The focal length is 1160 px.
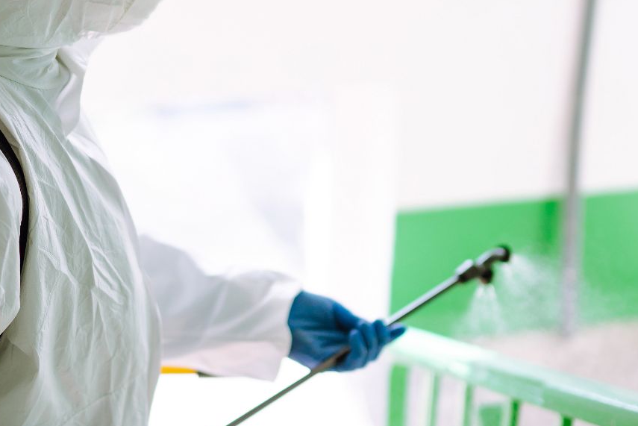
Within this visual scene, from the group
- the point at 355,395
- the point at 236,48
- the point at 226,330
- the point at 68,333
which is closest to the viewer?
the point at 68,333

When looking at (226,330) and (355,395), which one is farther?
(355,395)

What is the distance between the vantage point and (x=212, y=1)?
299 centimetres

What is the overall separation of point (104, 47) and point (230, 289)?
146cm

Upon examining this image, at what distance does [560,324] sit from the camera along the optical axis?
3.83 meters

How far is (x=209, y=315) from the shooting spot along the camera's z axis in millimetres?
1654

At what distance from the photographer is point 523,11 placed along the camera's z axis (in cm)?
333

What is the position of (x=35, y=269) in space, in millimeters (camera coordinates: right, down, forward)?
(-267, 54, 1080)

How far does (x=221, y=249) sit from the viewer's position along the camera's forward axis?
3.72m

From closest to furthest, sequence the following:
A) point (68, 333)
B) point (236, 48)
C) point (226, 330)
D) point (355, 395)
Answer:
point (68, 333), point (226, 330), point (236, 48), point (355, 395)

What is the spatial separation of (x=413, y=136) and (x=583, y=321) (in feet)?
2.94

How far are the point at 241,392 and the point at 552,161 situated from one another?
1.18m

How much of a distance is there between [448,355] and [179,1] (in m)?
1.45

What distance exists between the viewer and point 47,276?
43.7 inches

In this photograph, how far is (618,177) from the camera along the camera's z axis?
3662 millimetres

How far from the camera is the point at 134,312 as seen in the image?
1.27m

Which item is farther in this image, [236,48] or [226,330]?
[236,48]

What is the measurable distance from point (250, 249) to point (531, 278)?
0.88m

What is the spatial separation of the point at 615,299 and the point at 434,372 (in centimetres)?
202

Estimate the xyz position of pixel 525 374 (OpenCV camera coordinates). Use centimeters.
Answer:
(27, 22, 164)

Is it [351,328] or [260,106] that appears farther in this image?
[260,106]

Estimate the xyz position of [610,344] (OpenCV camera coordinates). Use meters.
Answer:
(0.89, 0.40, 3.80)

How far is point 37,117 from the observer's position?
1.15 meters
